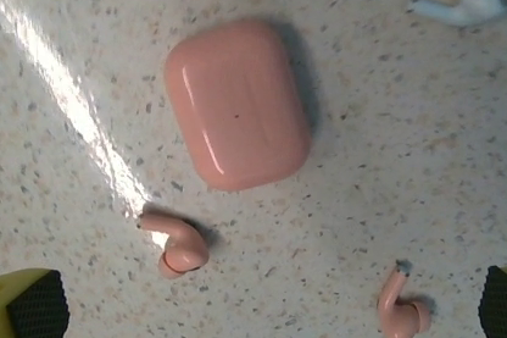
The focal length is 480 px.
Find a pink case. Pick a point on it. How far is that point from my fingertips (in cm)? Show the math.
Where the fingertips would meet: at (272, 290), depth: about 9.3 cm
Pink case: at (237, 104), depth: about 16.3 cm
Forward = object depth - fingertip depth = 16.3 - 9.3 = 7.0 cm
Right of the fingertips: about -1.1 cm
Down from the fingertips: about -3.8 cm
Straight-line distance = sqrt(forward^2 + right^2 + down^2) = sqrt(7.0^2 + (-1.1)^2 + (-3.8)^2) = 8.0 cm
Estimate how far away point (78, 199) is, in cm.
19.5
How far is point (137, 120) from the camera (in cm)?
18.7
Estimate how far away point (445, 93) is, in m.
0.18
